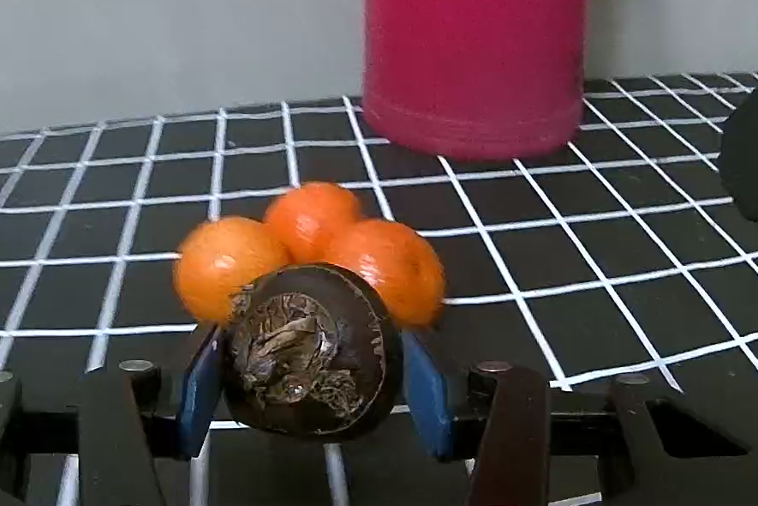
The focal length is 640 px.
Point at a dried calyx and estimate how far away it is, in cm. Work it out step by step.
Location: (309, 363)
Endpoints: (311, 264), (311, 439)
Size in the image = 439 - 264 = 175 px
Real size: about 3.7 cm
Depth = focal length * real size / size in the image = 640 * 3.7 / 175 = 13.5 cm
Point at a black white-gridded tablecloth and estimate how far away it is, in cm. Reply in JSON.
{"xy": [612, 244], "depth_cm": 25.6}
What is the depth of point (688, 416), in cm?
7.9
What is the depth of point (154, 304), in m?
0.238
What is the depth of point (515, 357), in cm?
20.4
